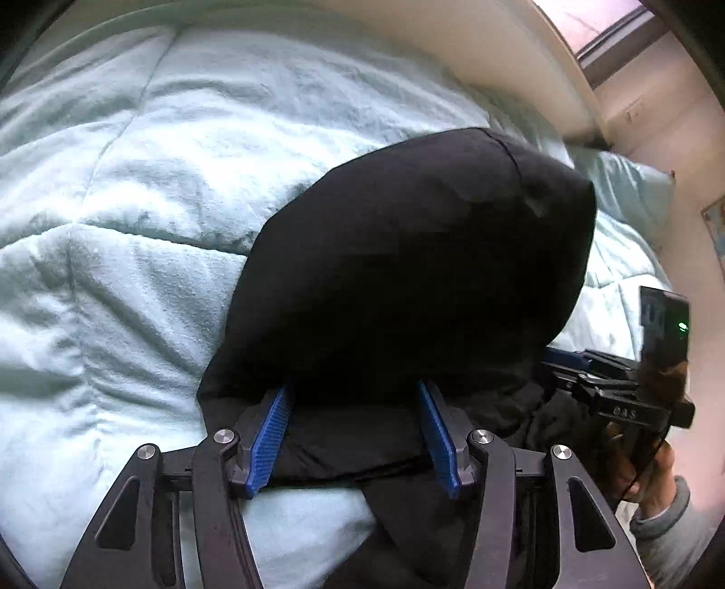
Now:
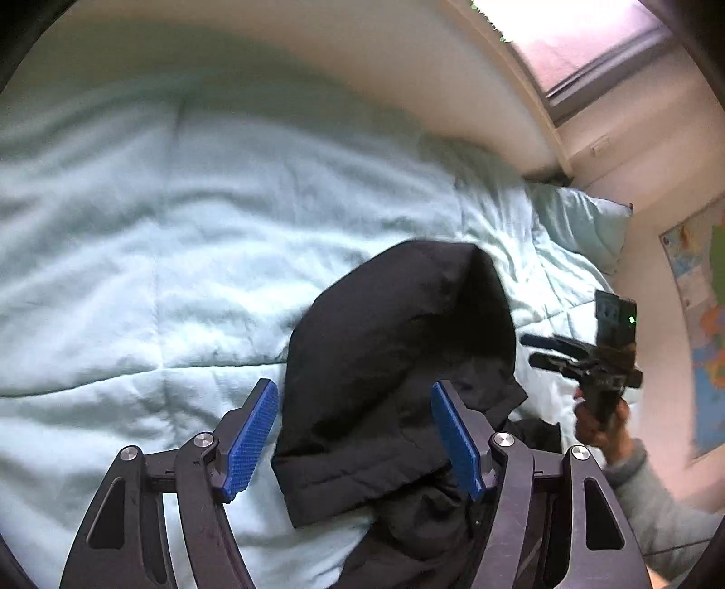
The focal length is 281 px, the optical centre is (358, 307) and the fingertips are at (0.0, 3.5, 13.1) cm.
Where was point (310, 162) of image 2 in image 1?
[316, 65]
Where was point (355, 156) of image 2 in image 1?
[369, 67]
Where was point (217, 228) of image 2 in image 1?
[197, 108]
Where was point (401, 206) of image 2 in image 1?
[427, 122]
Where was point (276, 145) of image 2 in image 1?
[278, 50]
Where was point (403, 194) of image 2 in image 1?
[427, 110]
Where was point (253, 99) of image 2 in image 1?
[258, 21]
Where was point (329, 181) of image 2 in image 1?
[338, 81]
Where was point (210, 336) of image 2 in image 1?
[146, 197]
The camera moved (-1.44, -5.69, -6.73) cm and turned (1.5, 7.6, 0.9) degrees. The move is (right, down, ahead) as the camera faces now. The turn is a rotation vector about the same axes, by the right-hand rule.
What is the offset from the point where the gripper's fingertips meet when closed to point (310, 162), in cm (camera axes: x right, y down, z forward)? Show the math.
Match in image 1: (316, 65)
Lens distortion: too large to triangulate
Estimated depth: about 23.1 cm
Right of the camera: about -4.4 cm
Down from the camera: about -13.3 cm
Offset = (right, down, depth) - fingertips = (-4.4, -13.3, 23.1) - (0.0, 3.5, 13.1) = (-4.4, -16.8, 10.0) cm
Would closing now pinch that exact spot? no
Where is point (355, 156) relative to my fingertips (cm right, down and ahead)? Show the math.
Match in image 1: (369, 67)
Lens distortion: too large to triangulate
Estimated depth: about 26.9 cm
Right of the camera: about -0.4 cm
Down from the camera: about -16.1 cm
Offset = (right, down, depth) - fingertips = (-0.4, -16.1, 26.9) - (0.0, 3.5, 13.1) = (-0.4, -19.6, 13.8) cm
Would closing now pinch that exact spot? no
